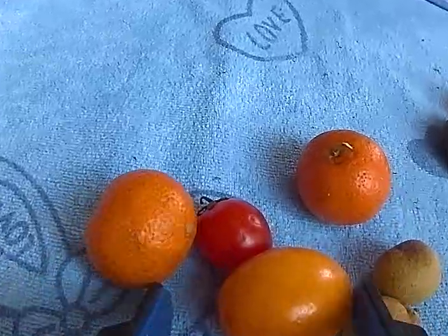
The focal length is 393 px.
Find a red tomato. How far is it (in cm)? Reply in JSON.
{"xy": [232, 233], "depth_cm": 12.8}
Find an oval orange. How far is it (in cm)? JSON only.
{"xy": [282, 305], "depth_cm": 10.6}
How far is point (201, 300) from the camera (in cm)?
13.0
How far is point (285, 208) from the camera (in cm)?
16.1
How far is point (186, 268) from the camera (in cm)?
13.6
